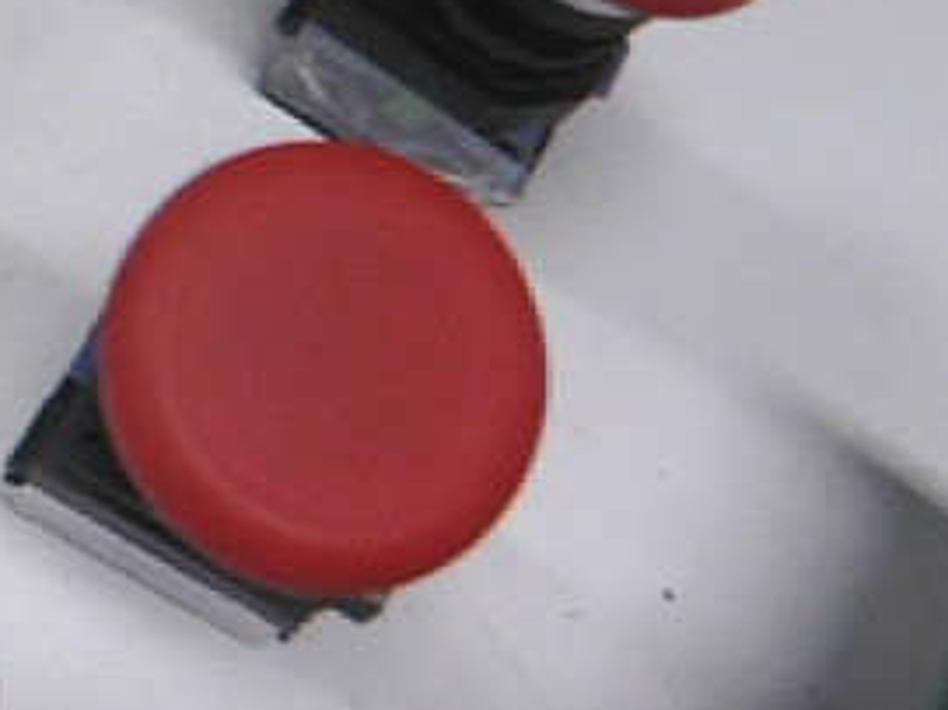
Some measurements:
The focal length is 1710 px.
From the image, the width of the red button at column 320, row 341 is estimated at four centimetres.
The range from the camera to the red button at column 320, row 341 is fourteen centimetres.
